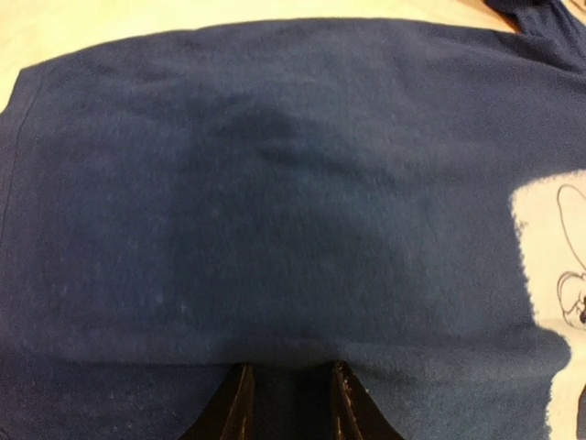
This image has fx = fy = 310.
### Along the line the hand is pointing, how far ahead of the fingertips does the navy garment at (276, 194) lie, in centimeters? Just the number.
4.4

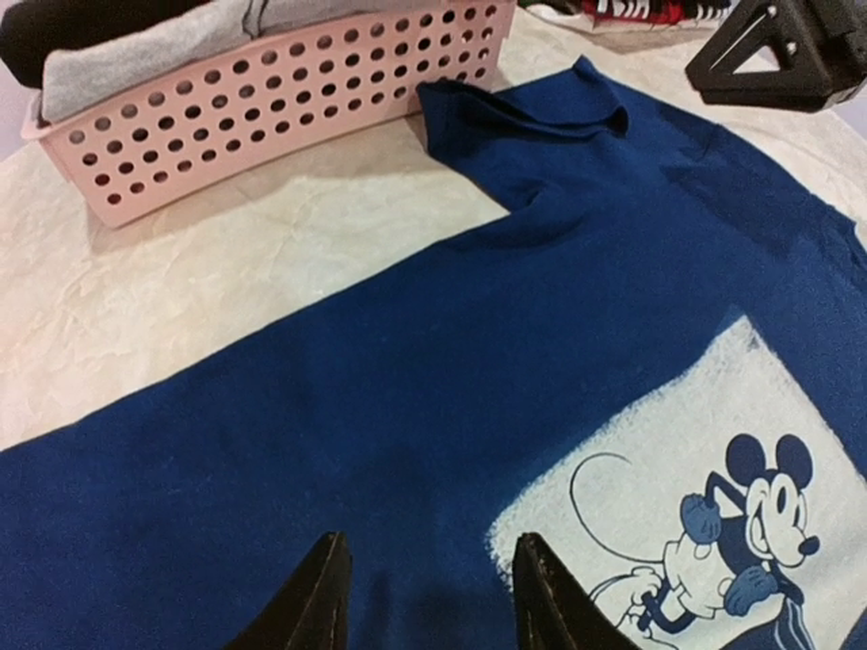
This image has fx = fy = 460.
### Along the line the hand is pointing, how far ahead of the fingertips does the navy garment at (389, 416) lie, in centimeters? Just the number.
8.3

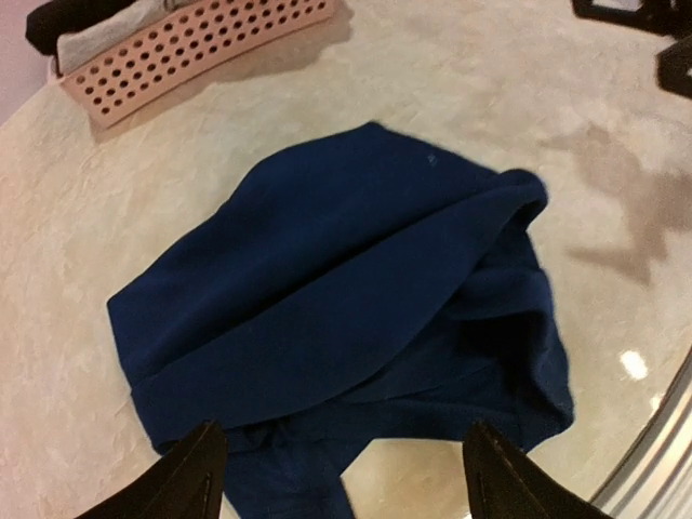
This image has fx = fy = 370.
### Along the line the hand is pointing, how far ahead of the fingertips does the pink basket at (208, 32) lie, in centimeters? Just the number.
27.2

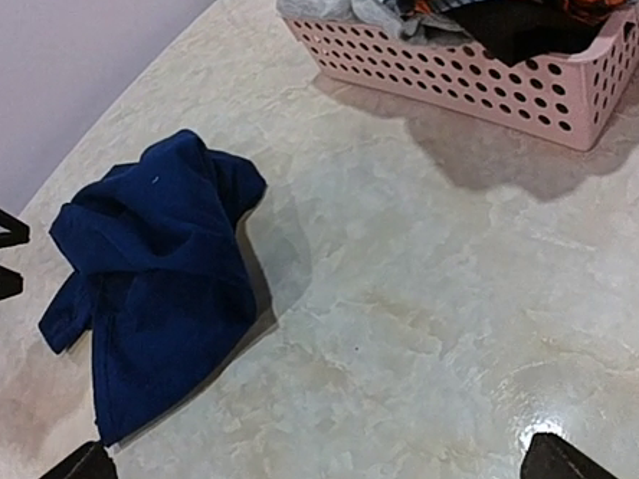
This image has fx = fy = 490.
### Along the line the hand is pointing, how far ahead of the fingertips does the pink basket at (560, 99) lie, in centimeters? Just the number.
19.8

